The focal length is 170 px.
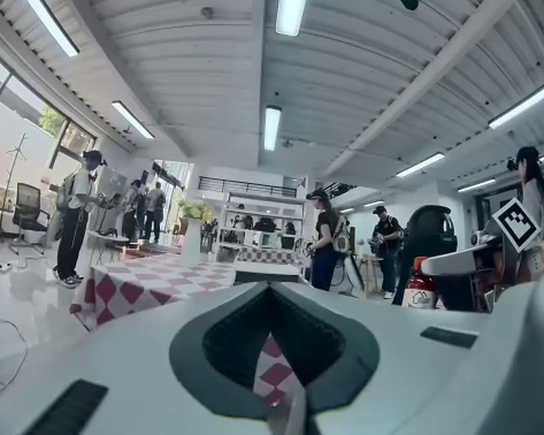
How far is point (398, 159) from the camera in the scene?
11.034ft

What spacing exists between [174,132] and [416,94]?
4.456 metres

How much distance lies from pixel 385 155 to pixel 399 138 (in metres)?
0.725

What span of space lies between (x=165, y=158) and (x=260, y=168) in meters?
2.656

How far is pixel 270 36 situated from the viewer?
4.027 feet

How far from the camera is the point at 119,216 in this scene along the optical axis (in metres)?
3.652

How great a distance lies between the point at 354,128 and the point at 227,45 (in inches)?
95.42

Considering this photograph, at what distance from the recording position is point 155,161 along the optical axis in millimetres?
4079

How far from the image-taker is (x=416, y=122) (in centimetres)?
210.7

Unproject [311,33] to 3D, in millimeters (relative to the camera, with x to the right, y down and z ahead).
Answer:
(401, -1830, 1147)

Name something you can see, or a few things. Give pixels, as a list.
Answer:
- bench [122, 295]

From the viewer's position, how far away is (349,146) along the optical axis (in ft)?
10.589

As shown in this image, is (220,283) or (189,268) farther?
(189,268)

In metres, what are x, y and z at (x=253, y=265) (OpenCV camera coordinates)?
(-0.076, 0.201, 0.723)

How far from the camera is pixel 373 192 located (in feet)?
15.443

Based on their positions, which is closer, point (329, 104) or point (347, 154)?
point (329, 104)

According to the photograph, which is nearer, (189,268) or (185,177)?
(189,268)

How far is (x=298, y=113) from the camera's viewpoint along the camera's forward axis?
2504 millimetres
